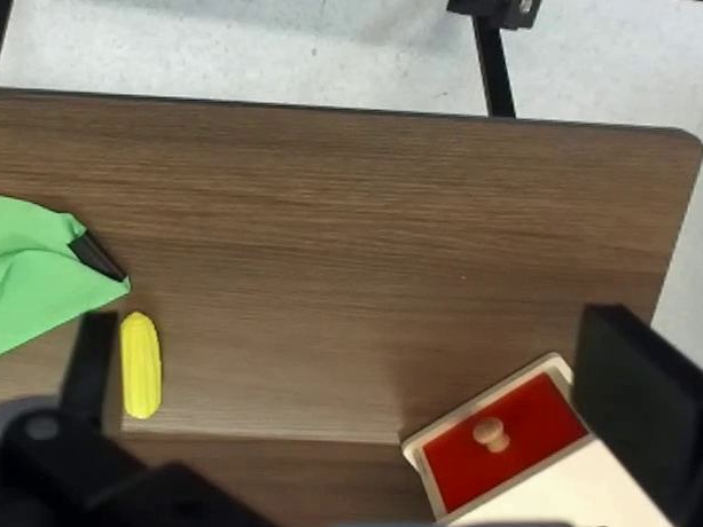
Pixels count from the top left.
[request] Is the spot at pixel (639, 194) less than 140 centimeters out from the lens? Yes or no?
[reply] yes
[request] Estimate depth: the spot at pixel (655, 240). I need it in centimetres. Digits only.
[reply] 66.7
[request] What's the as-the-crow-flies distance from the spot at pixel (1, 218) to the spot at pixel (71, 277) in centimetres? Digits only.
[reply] 7.0
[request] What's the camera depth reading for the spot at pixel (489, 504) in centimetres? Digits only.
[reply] 59.9
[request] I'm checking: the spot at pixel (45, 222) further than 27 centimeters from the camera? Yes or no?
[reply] yes
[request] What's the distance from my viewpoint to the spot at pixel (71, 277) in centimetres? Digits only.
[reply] 62.4
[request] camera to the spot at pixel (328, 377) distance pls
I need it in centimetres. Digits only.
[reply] 68.8
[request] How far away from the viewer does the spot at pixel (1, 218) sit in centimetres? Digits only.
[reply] 60.5
